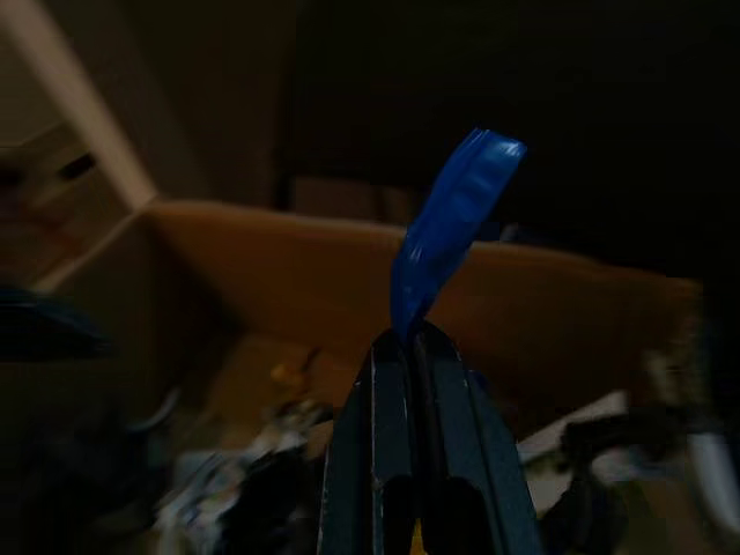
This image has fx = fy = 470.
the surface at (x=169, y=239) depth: 427 mm
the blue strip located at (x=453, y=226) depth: 98 mm
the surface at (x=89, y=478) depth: 335 mm
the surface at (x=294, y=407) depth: 439 mm
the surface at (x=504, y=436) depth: 73 mm
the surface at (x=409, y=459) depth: 69 mm
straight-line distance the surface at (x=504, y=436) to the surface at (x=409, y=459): 16 mm
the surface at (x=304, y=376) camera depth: 457 mm
